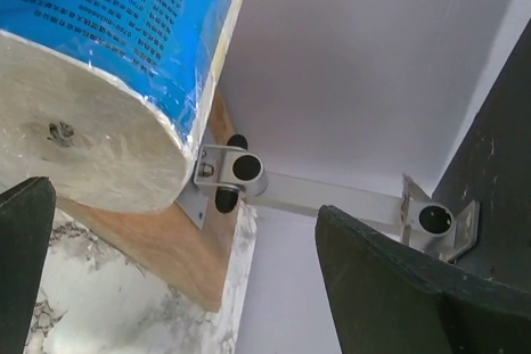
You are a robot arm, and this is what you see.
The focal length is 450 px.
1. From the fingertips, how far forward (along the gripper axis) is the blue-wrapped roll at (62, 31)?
The fingertips would draw level with the blue-wrapped roll at (62, 31) after a forward move of 2.2 centimetres.
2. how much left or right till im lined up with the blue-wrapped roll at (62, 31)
Relative to the jaws, the side-to-side position of the blue-wrapped roll at (62, 31) is 3.1 centimetres to the left.
